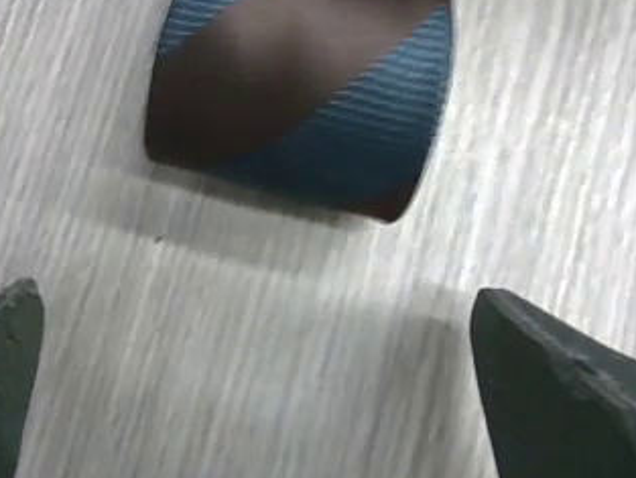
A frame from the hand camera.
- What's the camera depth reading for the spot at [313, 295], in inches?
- 6 inches.
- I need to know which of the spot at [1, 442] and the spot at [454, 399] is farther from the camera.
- The spot at [454, 399].
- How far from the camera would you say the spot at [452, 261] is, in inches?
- 6 inches.
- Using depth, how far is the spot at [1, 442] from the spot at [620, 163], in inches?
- 5 inches.
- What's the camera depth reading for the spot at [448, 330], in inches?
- 6 inches.
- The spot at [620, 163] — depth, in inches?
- 7 inches.
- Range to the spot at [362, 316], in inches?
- 6 inches.
